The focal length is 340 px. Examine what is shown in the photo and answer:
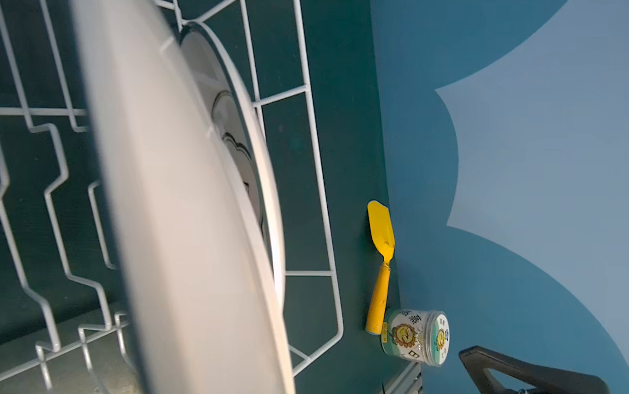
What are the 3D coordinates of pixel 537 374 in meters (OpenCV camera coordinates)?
(0.130, 0.098, 0.200)

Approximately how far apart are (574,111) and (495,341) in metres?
0.357

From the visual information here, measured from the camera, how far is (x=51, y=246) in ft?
0.699

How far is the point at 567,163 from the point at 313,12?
0.405 metres

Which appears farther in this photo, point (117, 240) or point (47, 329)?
point (47, 329)

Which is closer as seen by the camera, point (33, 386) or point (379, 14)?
point (33, 386)

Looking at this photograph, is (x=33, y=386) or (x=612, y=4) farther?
(x=612, y=4)

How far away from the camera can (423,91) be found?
24.53 inches

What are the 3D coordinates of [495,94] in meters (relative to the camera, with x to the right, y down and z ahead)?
(0.269, -0.138, 0.566)

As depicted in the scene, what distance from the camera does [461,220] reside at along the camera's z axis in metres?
0.616

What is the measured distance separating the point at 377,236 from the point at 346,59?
25.6cm

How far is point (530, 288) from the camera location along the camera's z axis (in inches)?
22.33

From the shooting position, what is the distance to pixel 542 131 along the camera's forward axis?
536mm

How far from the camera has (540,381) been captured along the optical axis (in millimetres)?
198

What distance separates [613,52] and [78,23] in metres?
0.606

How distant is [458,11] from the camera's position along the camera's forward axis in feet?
1.902

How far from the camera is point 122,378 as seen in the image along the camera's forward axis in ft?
0.796
